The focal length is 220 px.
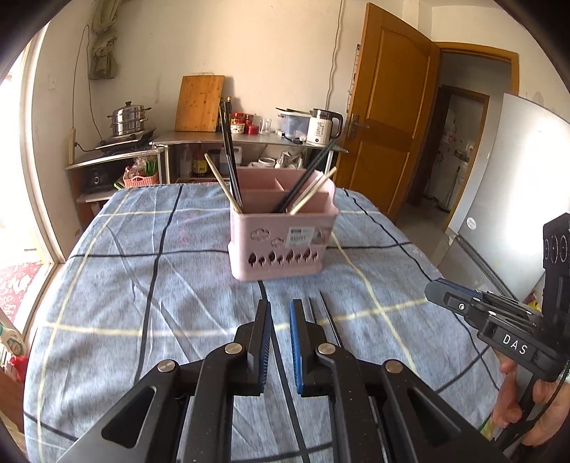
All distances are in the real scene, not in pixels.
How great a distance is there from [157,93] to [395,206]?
2.20 m

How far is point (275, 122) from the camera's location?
4.828 ft

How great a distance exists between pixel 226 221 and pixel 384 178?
5.238 feet

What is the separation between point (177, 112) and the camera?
119.4 cm

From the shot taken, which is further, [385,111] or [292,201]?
[385,111]

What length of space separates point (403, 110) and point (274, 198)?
64.56 inches

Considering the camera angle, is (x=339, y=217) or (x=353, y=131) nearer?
(x=339, y=217)

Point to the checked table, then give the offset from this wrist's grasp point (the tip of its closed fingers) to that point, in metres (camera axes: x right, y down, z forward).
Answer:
(143, 285), offset (-0.205, 0.018, 0.142)

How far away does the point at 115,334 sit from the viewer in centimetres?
20.1

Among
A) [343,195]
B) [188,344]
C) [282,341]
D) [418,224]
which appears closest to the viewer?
[188,344]

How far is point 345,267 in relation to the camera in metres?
0.37

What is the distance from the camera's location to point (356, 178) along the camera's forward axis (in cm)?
154.5

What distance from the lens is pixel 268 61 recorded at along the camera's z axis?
3.775 ft

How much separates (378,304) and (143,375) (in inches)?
13.20

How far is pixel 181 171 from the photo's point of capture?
1375 mm

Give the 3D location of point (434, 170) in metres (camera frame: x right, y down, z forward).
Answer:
(2.368, -1.227, 2.661)

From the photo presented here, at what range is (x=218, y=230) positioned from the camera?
1.320 ft

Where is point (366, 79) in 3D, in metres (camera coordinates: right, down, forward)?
(0.565, -1.136, 1.060)
